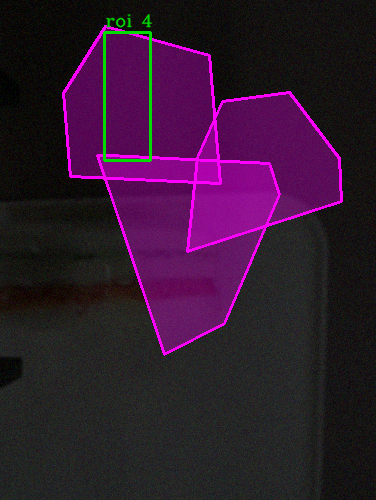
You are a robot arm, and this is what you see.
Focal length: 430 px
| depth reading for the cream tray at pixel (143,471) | 27 centimeters. |
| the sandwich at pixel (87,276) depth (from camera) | 21 centimeters. |
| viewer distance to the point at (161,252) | 23 centimeters. |
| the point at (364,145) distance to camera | 25 centimeters. |
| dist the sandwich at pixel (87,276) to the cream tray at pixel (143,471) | 14 centimeters. |
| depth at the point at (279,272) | 25 centimeters. |
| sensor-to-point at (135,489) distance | 27 centimeters. |
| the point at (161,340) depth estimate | 27 centimeters. |
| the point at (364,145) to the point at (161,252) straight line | 13 centimeters. |
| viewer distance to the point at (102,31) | 29 centimeters. |
